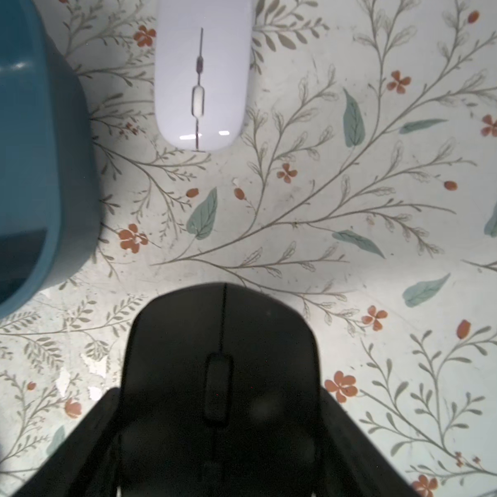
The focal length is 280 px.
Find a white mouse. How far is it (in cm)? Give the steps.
Location: (204, 30)
Opposite edges: (155, 69), (248, 77)
Size in pixels = sqrt((248 - 155)^2 + (77 - 69)^2) = 93 px
Physical size: about 5.8 cm
Distance from the camera = focal length * physical size / size in pixels = 280 * 5.8 / 93 = 17.5 cm
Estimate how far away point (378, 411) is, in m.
0.18
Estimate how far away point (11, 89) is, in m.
0.19
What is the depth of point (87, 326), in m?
0.19
